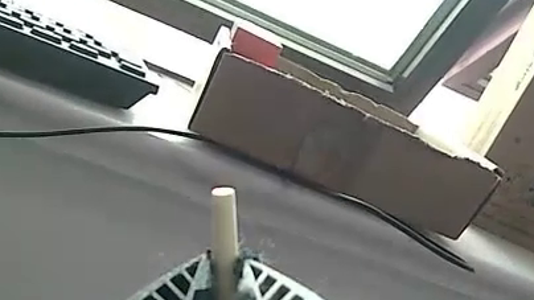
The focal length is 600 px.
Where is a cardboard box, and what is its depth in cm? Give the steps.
Location: (316, 131)
Edge pixels: (208, 83), (483, 202)
Span in pixels = sqrt((483 - 208)^2 + (202 - 83)^2) = 300 px
Real span: about 18.1 cm
Distance from the camera = focal length * real span / span in pixels = 600 * 18.1 / 300 = 36.2 cm
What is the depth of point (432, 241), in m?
0.37
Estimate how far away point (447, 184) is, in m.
0.36
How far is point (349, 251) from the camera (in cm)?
36.8
